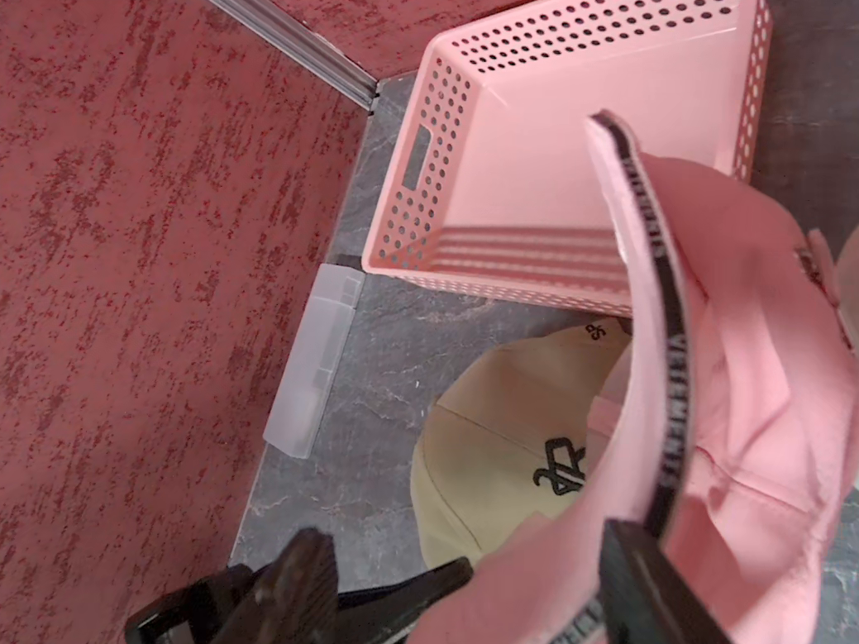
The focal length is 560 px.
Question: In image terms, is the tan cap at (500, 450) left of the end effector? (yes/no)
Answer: no

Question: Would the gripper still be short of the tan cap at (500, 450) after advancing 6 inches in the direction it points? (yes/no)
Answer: yes

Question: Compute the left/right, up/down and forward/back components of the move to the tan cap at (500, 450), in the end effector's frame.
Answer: 1.0 inches right, 7.5 inches down, 8.2 inches forward

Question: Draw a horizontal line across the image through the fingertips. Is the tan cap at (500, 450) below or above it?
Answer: above

